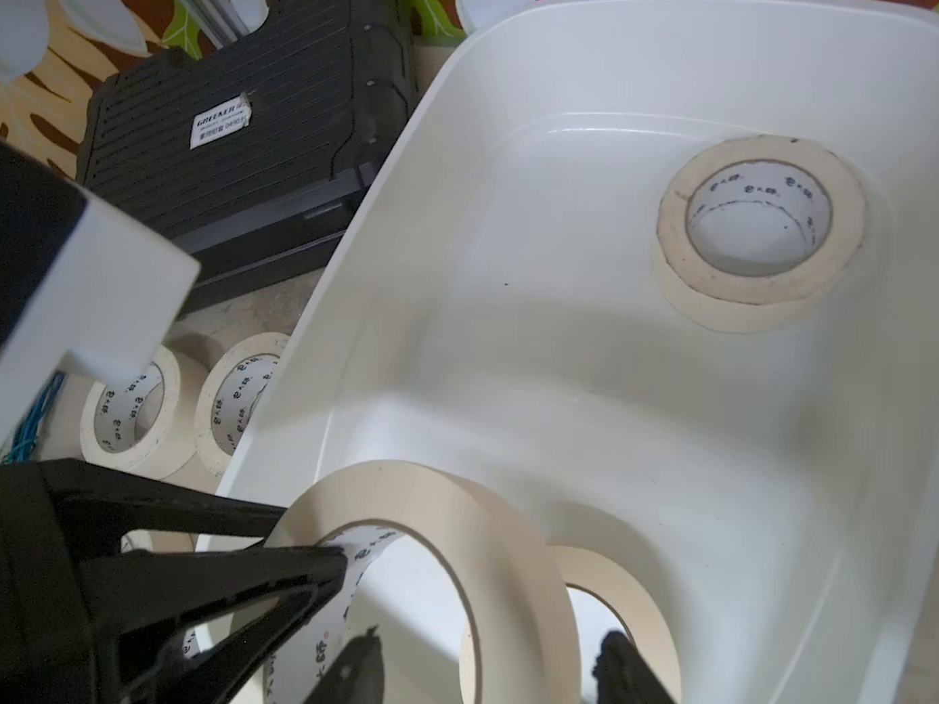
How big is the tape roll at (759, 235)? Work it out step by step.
Physical size ≈ 12.1 cm
Edges: (748, 332), (770, 135)
Size in pixels = sqrt((770 - 748)^2 + (332 - 135)^2) = 198 px
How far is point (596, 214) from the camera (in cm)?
35.8
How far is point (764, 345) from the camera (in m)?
0.29
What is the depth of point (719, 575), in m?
0.26
